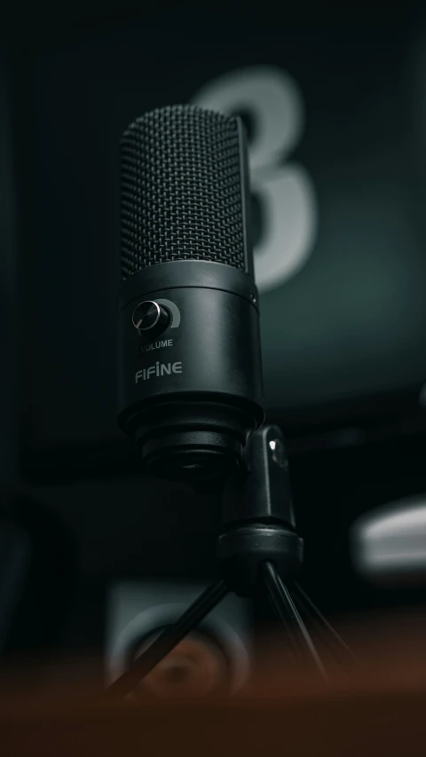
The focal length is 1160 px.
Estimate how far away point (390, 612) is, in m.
0.594
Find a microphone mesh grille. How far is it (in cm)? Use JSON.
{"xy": [181, 189], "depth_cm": 47.7}
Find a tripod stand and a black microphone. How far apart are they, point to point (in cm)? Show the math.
Tripod stand: pixel (251, 562), depth: about 45.9 cm
Black microphone: pixel (187, 294), depth: about 44.9 cm
Difference in the image plane: about 10.8 cm
Depth difference = 45.9 - 44.9 = 1.0 cm
Total distance = sqrt(difference in the image plane^2 + depth difference^2) = sqrt(10.8^2 + 1.0^2) = 10.8 cm
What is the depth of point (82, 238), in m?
0.707
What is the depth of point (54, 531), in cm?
67.8
